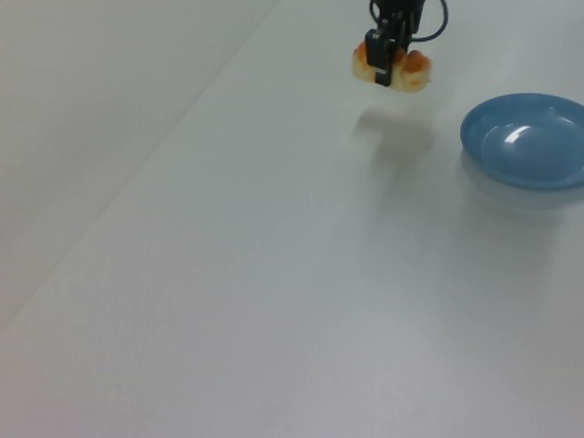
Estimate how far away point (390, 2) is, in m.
1.07
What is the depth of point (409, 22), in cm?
113.9
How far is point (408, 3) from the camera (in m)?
1.07
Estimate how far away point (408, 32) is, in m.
1.16
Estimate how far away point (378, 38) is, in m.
1.08
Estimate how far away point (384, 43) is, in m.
1.09
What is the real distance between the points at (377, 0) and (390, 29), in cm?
4.2
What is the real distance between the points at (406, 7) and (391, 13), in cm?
2.1
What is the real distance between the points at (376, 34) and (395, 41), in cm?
4.4
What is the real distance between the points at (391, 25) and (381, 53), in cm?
3.8
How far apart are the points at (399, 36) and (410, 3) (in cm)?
5.8
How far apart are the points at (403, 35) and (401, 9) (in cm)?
10.3
